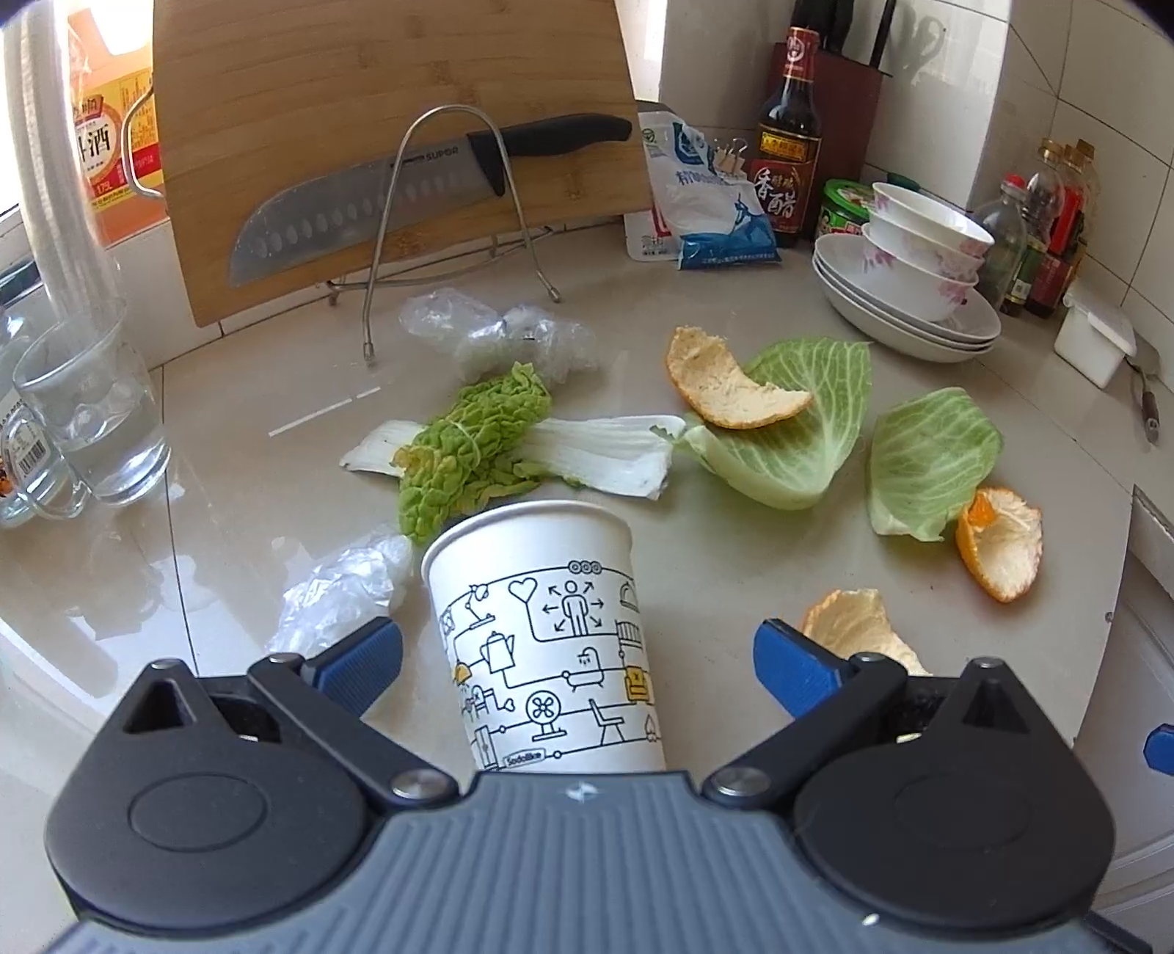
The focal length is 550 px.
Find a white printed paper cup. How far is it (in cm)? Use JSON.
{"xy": [544, 623], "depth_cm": 14.5}
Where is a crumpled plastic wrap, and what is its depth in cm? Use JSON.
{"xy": [337, 594], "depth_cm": 17.4}
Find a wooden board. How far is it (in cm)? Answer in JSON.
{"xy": [367, 87], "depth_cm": 25.8}
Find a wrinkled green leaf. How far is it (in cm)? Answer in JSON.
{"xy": [478, 456], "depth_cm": 23.7}
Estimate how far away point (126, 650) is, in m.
0.179
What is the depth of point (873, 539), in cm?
25.1
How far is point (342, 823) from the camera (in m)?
0.050
